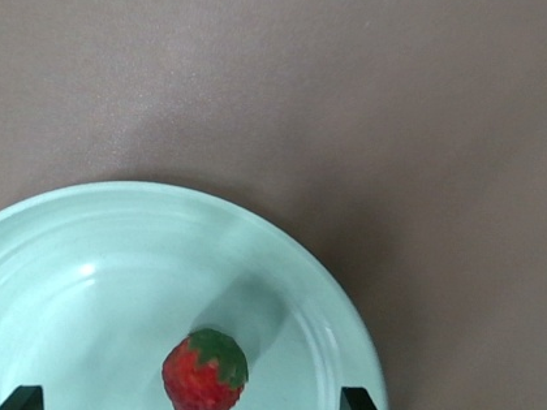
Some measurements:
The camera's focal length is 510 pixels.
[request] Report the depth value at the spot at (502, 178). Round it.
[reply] 0.22 meters
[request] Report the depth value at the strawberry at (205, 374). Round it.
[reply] 0.18 meters
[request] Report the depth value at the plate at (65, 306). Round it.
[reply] 0.20 meters
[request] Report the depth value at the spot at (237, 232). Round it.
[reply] 0.19 meters
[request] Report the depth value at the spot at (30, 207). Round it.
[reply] 0.18 meters
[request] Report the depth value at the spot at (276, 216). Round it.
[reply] 0.21 meters
